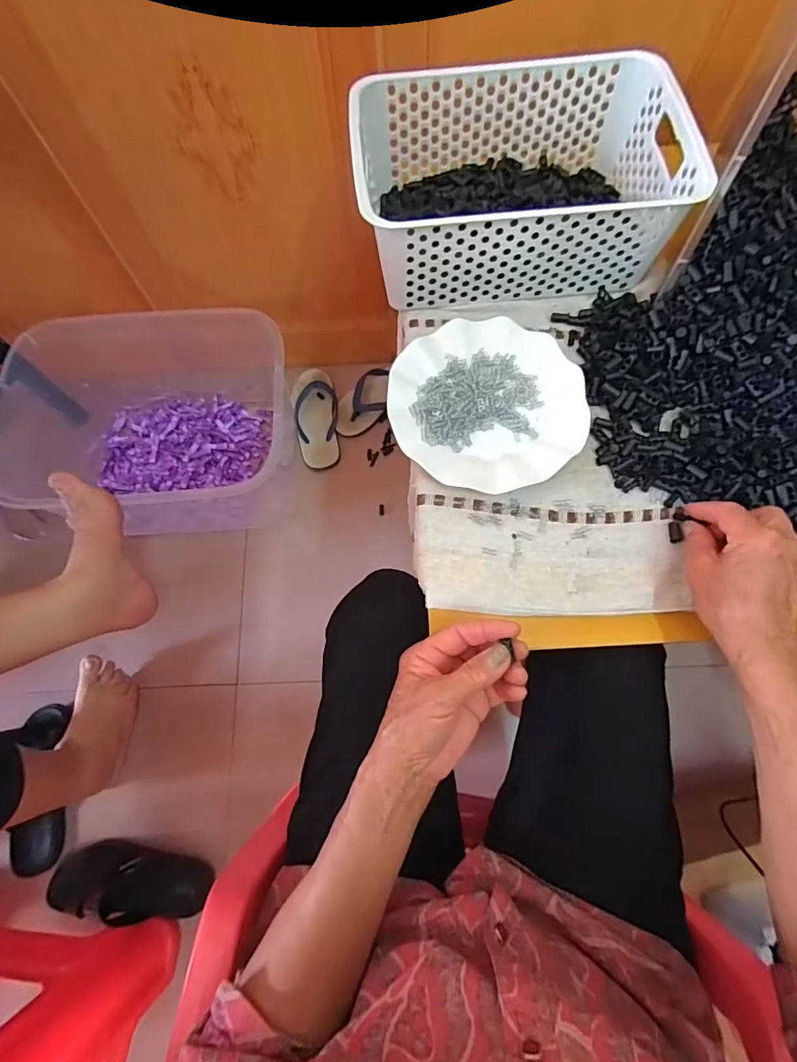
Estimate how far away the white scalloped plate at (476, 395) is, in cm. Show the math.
Edge pixels: (387, 410), (590, 411)
Real span ≈ 19.7 cm
Span in pixels = √((590 - 387)² + (411 - 410)²) = 203 px
Focal length ≈ 480 px
Distance from the camera = focal length · real span / span in pixels = 480 · 19.7 / 203 = 46.6 cm
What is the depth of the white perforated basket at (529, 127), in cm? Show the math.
Edge pixels: (355, 195), (713, 160)
Real span ≈ 36.4 cm
Span in pixels = √((713 - 355)² + (195 - 160)²) = 360 px
Distance from the camera = focal length · real span / span in pixels = 480 · 36.4 / 360 = 48.5 cm
